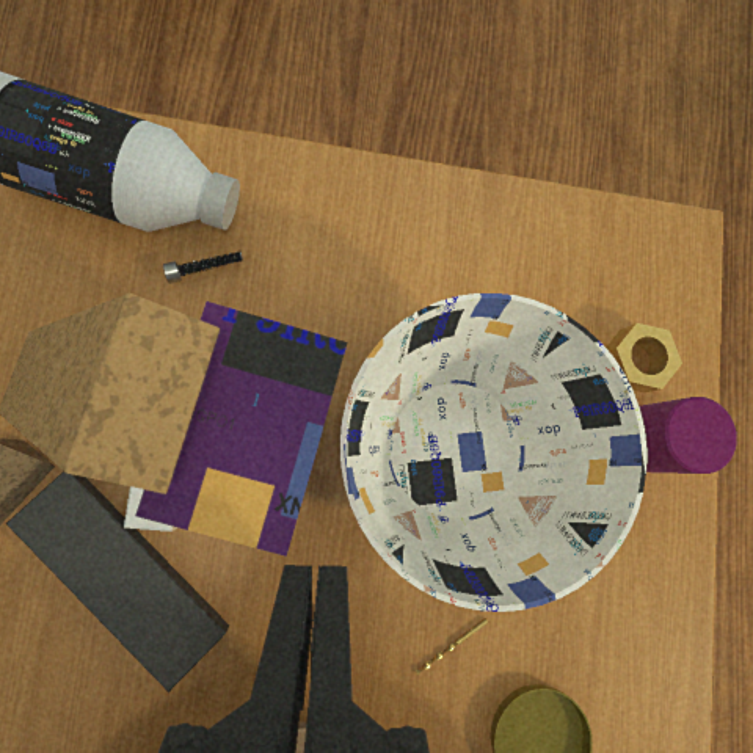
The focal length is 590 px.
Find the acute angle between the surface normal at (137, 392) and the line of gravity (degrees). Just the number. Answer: 30
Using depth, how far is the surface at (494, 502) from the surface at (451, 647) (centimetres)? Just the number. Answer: 8.9
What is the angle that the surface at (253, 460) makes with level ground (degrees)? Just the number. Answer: 0
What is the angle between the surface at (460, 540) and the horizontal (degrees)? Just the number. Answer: 60
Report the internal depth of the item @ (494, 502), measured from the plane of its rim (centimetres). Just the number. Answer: 7.8
